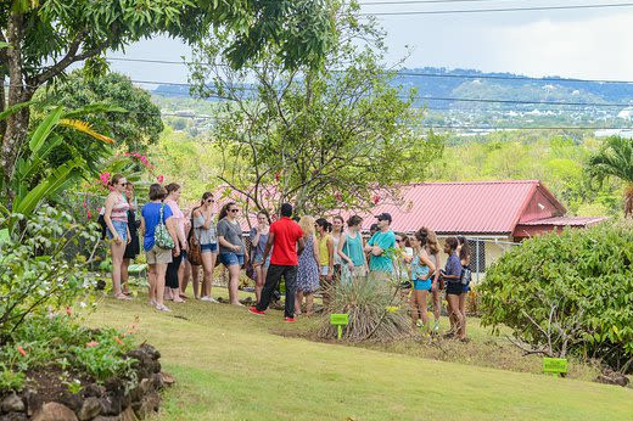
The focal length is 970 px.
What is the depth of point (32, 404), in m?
5.86
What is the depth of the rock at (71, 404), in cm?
606.2
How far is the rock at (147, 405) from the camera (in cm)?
689.8
